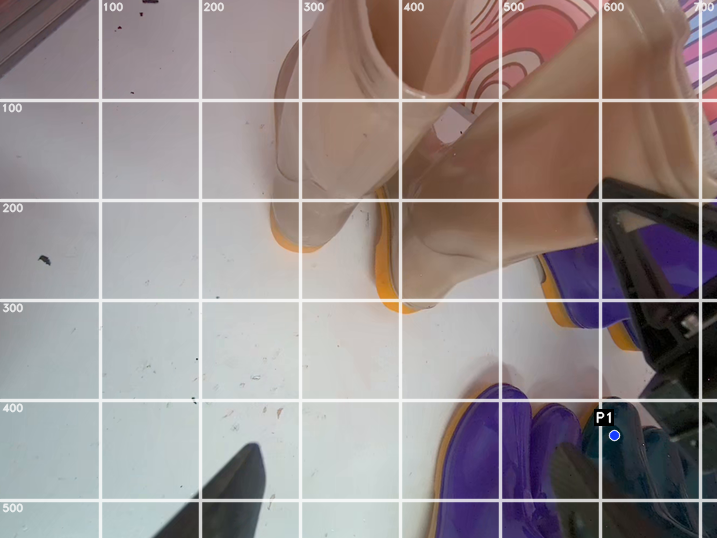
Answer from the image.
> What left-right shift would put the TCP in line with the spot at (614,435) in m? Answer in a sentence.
The sideways correction needed to align the end effector with the spot at (614,435) is 0.251 m to the right.
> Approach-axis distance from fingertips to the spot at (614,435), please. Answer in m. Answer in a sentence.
The approach depth from the fingertips to the spot at (614,435) is about 0.237 m.
